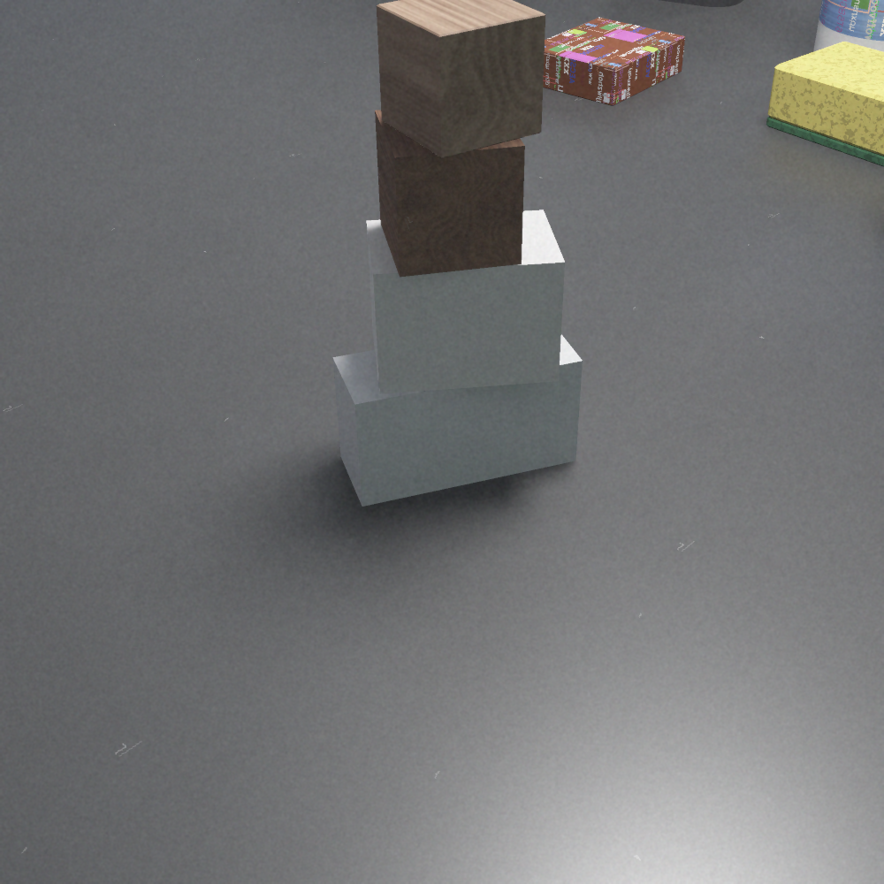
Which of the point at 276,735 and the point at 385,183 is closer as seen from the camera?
the point at 276,735

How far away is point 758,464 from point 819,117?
0.350 metres

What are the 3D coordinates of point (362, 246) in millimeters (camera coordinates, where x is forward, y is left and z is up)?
(636, 43, 106)

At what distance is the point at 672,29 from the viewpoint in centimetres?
93.4

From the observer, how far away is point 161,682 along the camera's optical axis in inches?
15.14

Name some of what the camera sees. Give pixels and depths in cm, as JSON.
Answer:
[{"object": "box", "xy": [610, 60], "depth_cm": 79.7}, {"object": "cube", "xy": [449, 204], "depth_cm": 39.0}]

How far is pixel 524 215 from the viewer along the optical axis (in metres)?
0.440

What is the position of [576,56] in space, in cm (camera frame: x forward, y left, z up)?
(80.5, -9.3, 26.5)

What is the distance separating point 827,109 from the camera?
0.725m

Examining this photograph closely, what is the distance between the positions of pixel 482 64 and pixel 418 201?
0.160 feet

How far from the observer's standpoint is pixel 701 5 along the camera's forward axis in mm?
984

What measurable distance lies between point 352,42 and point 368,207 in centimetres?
30.2

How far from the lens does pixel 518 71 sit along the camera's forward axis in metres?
0.374

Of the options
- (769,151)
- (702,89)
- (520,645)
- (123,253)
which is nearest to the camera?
(520,645)

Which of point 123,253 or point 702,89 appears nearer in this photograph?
point 123,253

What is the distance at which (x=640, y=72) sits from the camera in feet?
2.656

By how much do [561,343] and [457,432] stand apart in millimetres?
55

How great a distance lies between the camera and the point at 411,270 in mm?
401
